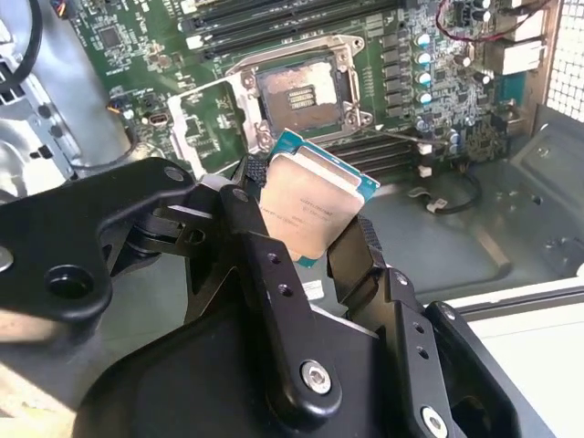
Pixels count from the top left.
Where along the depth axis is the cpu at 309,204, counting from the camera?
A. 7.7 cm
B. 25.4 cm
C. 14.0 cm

C

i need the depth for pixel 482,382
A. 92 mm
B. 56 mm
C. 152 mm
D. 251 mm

A

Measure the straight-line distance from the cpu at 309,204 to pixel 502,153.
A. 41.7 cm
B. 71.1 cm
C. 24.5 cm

C

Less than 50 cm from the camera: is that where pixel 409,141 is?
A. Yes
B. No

A

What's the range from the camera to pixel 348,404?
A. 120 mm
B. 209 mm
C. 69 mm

C

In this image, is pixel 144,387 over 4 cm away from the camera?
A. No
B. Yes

B

